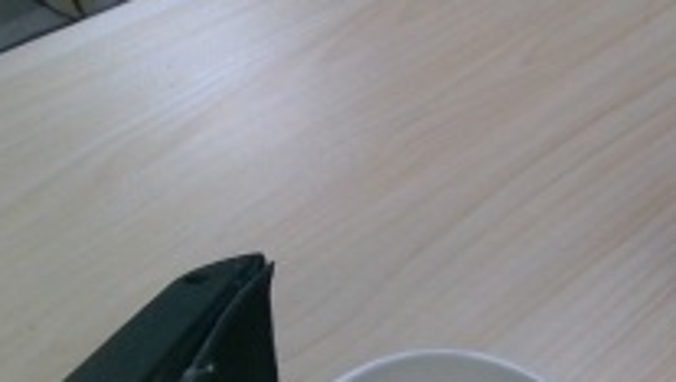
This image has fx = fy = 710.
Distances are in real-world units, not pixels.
Straight-line distance, point 661,210 to point 605,161: 3 cm.
Straight-line distance, point 563,17 to point 514,328: 19 cm.
Straight-line distance, point 158,321 to point 233,197: 22 cm.
From where the picture was taken, point 661,210 is about 27 cm away.
